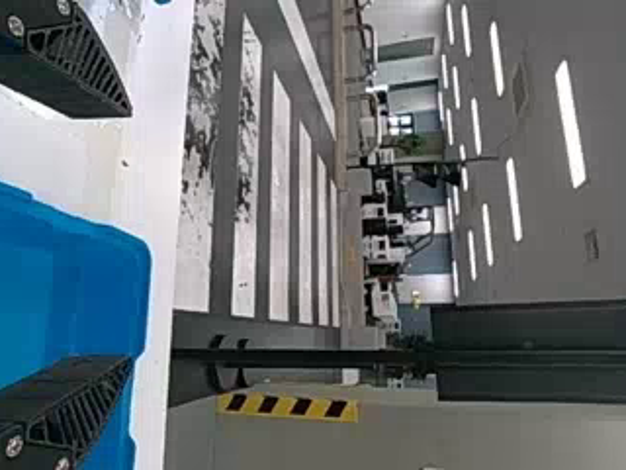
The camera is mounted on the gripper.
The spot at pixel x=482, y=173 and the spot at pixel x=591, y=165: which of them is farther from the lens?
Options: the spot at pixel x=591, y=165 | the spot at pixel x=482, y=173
the spot at pixel x=482, y=173
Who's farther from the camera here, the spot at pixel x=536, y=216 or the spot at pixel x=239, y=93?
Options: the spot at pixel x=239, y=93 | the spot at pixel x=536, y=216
the spot at pixel x=536, y=216
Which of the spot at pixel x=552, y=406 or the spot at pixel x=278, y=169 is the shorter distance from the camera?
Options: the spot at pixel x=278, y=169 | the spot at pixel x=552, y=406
the spot at pixel x=552, y=406
